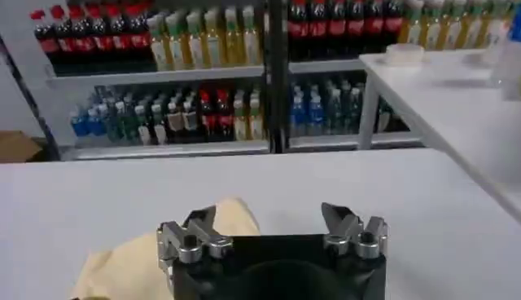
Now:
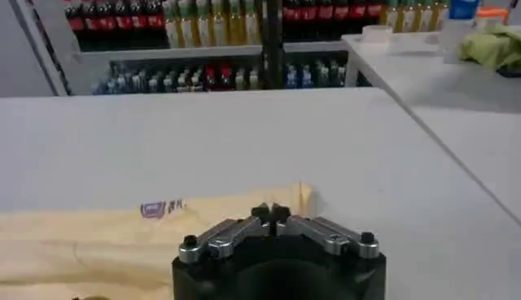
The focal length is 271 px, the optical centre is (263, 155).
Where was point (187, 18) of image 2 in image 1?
[177, 36]
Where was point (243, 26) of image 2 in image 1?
[242, 44]
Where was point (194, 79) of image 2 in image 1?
[186, 105]
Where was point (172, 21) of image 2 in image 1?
[160, 40]
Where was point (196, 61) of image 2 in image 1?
[189, 84]
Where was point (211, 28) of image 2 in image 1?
[204, 47]
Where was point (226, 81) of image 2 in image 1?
[223, 106]
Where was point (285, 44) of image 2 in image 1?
[291, 64]
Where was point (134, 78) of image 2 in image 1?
[118, 105]
